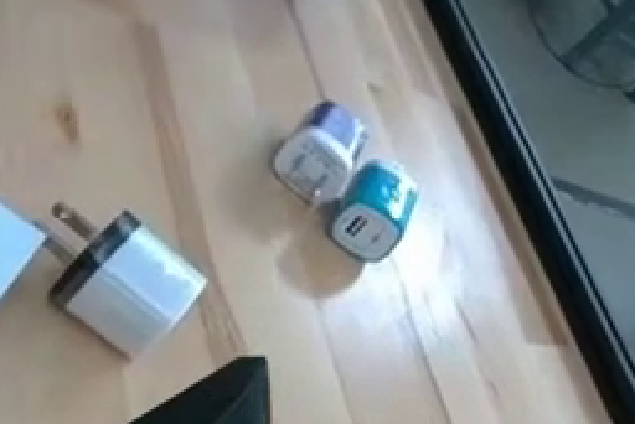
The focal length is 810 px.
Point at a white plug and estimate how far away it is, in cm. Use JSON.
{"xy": [127, 288], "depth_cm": 23.7}
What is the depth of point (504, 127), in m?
0.513
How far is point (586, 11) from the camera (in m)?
3.602
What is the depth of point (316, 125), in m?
0.347
